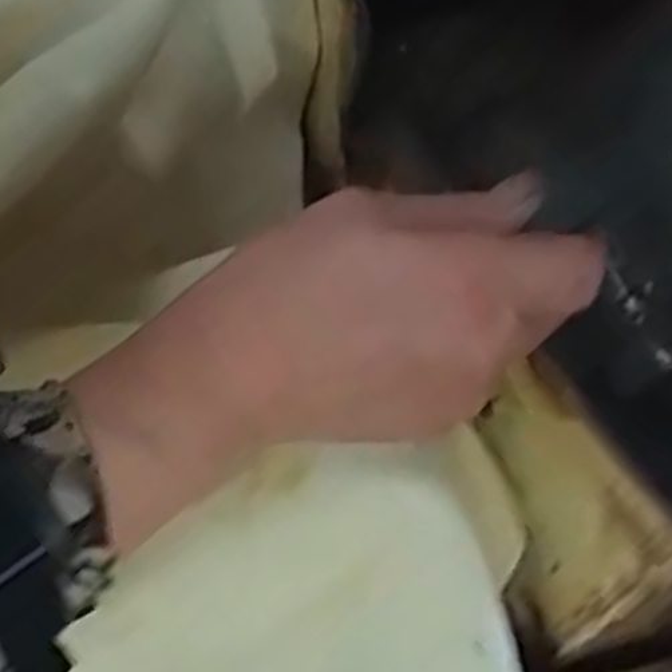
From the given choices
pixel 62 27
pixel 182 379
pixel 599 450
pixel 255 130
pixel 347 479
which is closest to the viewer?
pixel 182 379

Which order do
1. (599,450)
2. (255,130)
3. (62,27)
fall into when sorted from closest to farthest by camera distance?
1. (599,450)
2. (62,27)
3. (255,130)

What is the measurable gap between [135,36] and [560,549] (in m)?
0.267

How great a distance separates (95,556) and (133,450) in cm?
2.8

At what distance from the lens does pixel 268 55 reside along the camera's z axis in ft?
1.677

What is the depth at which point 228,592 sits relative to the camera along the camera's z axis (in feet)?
1.100

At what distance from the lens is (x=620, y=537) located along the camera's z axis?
375mm

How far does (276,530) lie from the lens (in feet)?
1.094

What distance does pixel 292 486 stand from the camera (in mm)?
331

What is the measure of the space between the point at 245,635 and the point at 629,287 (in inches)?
13.20

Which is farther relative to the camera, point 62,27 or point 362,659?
point 62,27

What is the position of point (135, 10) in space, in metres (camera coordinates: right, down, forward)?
(-0.086, -0.140, 0.421)

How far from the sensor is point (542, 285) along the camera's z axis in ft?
0.991

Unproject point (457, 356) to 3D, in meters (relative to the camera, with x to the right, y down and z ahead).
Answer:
(0.034, 0.005, 0.301)

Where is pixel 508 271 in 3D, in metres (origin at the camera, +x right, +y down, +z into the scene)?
(0.048, -0.019, 0.300)

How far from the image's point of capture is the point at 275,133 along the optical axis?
0.529m

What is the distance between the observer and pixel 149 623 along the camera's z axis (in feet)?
1.089

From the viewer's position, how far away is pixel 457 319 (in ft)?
0.978

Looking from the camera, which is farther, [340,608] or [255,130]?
[255,130]

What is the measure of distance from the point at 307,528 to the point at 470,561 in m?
0.055

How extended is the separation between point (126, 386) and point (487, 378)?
105mm

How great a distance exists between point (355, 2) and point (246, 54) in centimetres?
6.5

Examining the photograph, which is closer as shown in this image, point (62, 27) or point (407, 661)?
point (407, 661)
